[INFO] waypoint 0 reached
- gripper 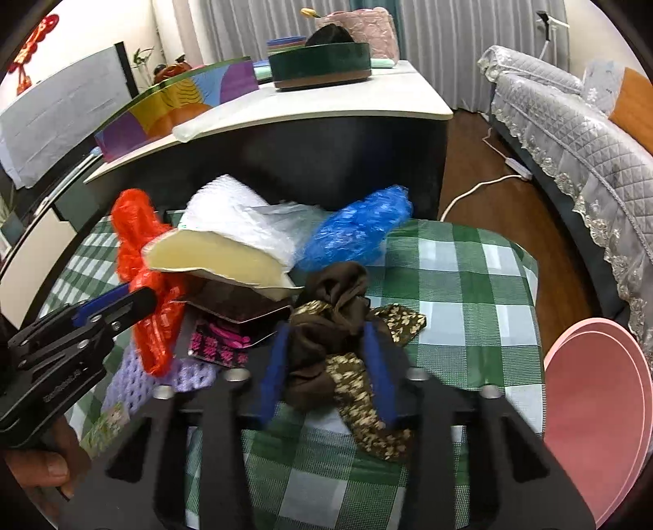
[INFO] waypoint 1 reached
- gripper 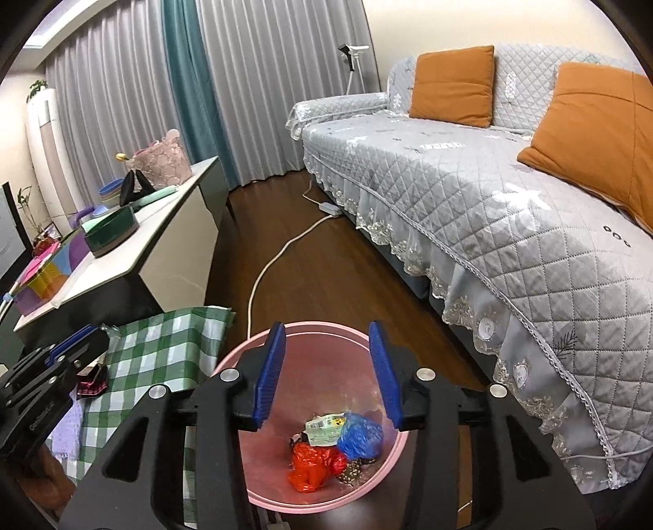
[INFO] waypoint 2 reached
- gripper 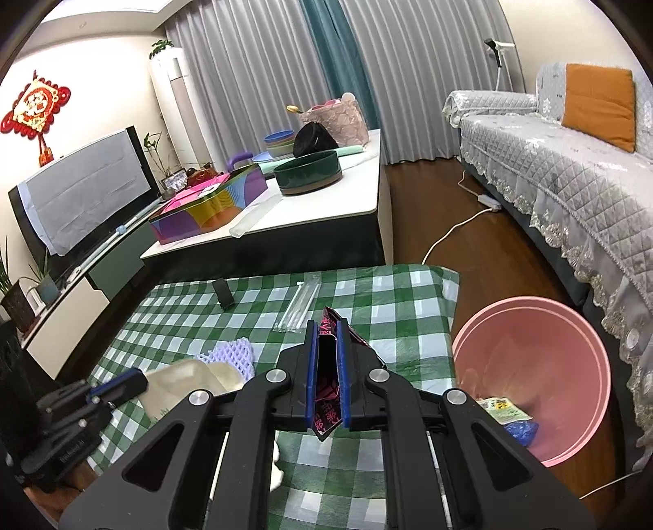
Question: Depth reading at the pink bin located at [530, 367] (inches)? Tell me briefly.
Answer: Approximately 12.2 inches.

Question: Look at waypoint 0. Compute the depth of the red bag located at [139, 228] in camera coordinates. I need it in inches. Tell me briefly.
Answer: Roughly 6.1 inches.

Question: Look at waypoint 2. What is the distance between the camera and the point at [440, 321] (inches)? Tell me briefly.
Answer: Depth: 10.9 inches.

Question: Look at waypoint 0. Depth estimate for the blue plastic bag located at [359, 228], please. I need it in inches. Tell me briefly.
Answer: 5.3 inches or so.

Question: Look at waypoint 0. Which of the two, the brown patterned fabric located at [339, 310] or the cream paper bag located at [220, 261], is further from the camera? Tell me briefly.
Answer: The brown patterned fabric is deeper.

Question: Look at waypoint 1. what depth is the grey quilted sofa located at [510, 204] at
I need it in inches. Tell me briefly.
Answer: It's 10.2 inches away.

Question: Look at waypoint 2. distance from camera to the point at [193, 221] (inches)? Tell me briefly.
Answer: 18.4 inches.

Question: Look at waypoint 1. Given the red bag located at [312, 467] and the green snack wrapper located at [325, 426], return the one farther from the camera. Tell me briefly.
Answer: I think the green snack wrapper.

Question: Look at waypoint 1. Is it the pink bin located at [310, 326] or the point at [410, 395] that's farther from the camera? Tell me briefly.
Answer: Looks like the pink bin located at [310, 326].

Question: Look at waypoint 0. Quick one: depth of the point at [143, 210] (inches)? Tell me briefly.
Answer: Its depth is about 6.1 inches.

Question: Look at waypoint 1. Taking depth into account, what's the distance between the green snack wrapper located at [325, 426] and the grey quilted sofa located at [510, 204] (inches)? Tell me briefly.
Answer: Roughly 19.2 inches.

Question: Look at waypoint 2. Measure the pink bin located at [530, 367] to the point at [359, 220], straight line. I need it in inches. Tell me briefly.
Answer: Best guess: 16.0 inches.

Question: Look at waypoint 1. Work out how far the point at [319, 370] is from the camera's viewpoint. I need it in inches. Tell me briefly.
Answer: It's 14.9 inches away.

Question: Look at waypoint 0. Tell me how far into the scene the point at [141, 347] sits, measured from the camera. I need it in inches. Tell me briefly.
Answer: Close to 4.9 inches.

